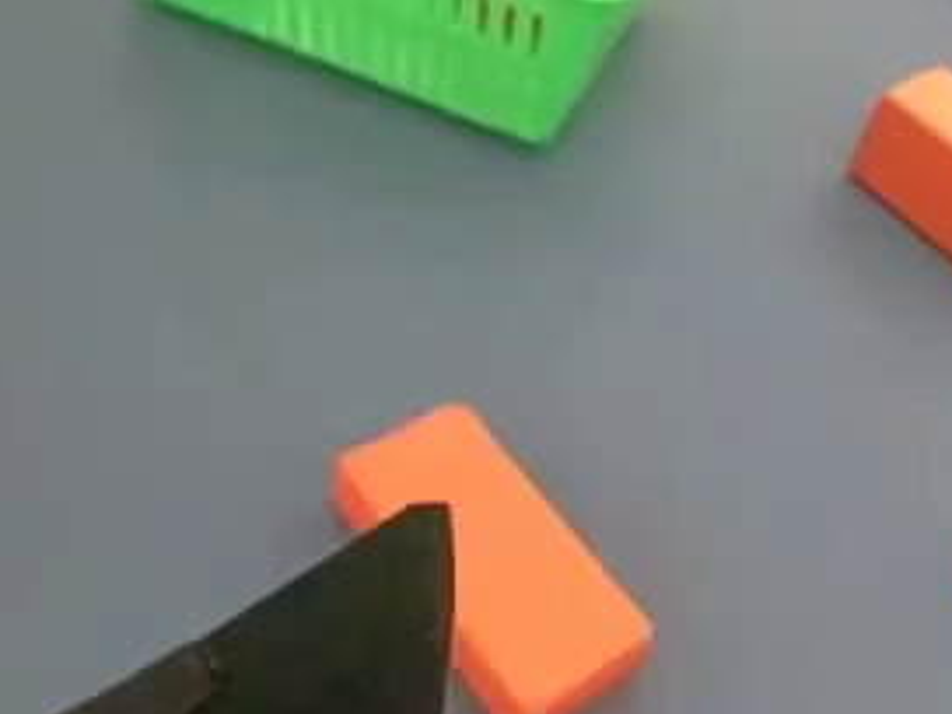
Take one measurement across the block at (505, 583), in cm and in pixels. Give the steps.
Real size ≈ 6.2 cm
Endpoints: (391, 431), (590, 697)
Size in the image = √((590 − 391)² + (697 − 431)²) = 332 px
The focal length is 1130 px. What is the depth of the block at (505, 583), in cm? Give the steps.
Distance from the camera = focal length × real size / size in the image = 1130 × 6.2 / 332 = 21.1 cm
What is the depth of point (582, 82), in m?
0.301
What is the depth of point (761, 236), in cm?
29.5
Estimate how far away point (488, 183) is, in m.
0.286
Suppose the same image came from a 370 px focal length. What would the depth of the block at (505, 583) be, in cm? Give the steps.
Distance from the camera = focal length × real size / size in the image = 370 × 6.2 / 332 = 6.9 cm
